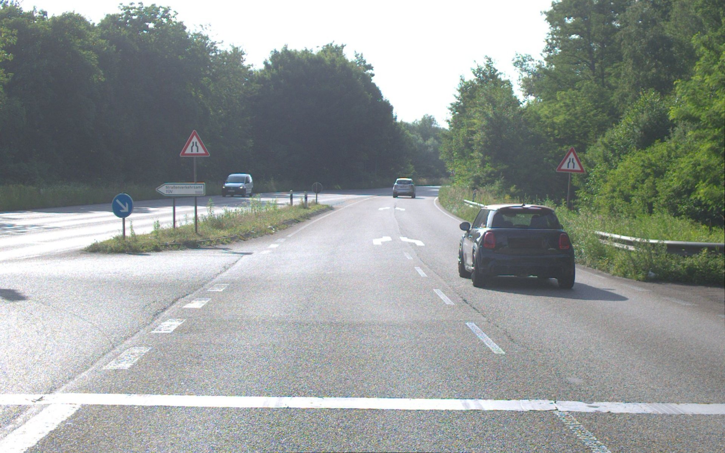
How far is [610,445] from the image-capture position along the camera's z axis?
8158 millimetres

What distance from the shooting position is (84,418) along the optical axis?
8.80m

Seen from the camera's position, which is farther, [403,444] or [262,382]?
[262,382]

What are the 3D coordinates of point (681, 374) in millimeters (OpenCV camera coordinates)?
(2876, 1359, 11590)

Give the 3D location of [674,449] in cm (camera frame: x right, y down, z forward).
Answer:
(196, 141, 805)

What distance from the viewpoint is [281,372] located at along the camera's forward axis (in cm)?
1115

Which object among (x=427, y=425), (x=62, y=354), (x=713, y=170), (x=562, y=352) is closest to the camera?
(x=427, y=425)

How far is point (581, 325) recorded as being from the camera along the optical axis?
15.8m

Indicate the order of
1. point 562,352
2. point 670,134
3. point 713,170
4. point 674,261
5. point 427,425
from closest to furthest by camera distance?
point 427,425, point 562,352, point 674,261, point 713,170, point 670,134

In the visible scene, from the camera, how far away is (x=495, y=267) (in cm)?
2097

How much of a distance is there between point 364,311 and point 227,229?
21176 mm

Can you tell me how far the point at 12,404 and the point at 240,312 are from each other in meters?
7.33

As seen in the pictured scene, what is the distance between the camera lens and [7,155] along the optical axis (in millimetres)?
73202

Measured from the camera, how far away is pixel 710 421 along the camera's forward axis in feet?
30.0

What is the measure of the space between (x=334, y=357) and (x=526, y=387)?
2.39 meters

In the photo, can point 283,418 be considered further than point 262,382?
No

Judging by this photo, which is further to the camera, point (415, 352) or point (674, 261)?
point (674, 261)

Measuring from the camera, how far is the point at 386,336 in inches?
553

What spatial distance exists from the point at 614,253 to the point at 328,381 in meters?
18.6

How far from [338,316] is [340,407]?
23.0 ft

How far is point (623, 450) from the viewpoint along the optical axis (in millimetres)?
7982

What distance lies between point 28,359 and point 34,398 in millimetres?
2257

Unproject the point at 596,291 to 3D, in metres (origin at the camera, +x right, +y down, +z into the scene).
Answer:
(3.97, 1.16, 21.72)
